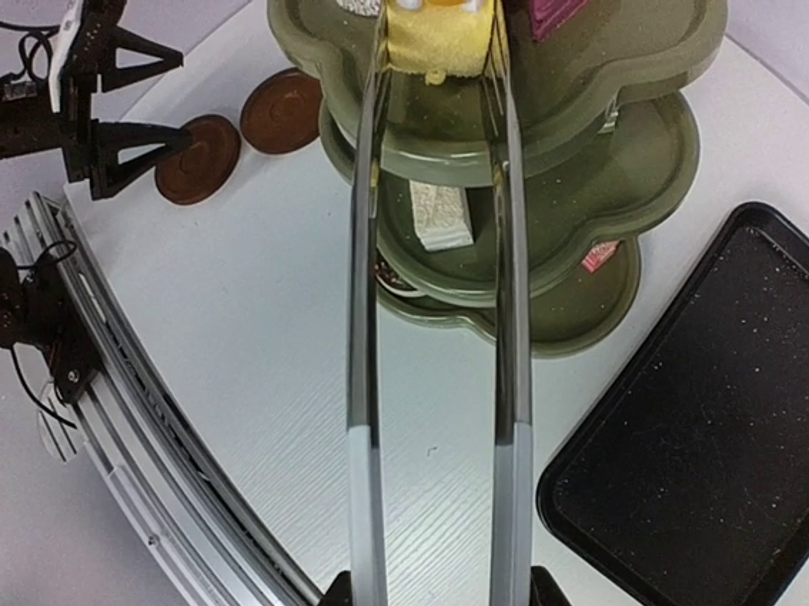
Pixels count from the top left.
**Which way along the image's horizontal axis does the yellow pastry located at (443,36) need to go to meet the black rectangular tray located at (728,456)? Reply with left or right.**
right

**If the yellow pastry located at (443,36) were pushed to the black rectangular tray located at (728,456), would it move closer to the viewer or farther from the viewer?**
farther

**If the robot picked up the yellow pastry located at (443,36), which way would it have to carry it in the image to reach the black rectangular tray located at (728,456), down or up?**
down

